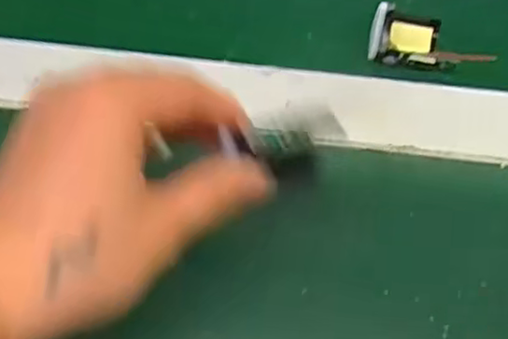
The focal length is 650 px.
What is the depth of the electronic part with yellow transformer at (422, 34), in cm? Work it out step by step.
Edge pixels: (372, 19), (496, 60)
Actual size ≈ 8.1 cm
Size in the image = √((496 − 372)² + (60 − 19)²) = 131 px
Distance = focal length × actual size / size in the image = 650 × 8.1 / 131 = 40.2 cm
